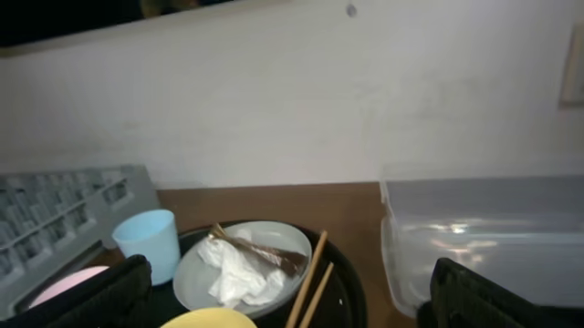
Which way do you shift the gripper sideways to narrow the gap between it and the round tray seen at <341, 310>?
right
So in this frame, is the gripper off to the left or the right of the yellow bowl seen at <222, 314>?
right
